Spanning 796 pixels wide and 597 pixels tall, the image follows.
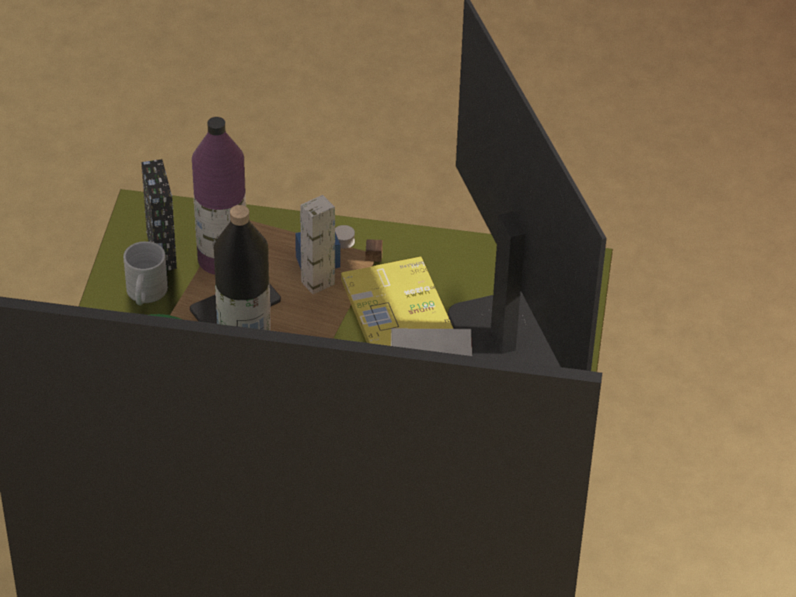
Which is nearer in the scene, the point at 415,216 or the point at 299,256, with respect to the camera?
the point at 299,256

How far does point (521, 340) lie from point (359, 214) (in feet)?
4.627

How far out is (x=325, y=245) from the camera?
3.871 metres

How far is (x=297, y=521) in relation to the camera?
3.521 meters

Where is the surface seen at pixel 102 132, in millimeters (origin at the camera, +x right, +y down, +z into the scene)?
(-695, -391, 5391)

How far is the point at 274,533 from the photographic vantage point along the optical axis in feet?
11.648

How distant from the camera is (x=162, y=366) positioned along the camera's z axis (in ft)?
10.881

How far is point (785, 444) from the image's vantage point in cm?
474.5

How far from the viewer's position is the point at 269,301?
147.94 inches

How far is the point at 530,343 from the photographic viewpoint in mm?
3852

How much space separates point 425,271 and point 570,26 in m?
1.902

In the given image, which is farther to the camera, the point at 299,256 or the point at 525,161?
the point at 299,256

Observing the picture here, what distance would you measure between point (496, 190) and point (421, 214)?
1.464m

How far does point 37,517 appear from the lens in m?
3.614

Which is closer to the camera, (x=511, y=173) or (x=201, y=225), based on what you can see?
(x=511, y=173)

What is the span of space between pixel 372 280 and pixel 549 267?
46.5cm

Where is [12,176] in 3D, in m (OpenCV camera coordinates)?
(-0.888, -0.280, 5.275)
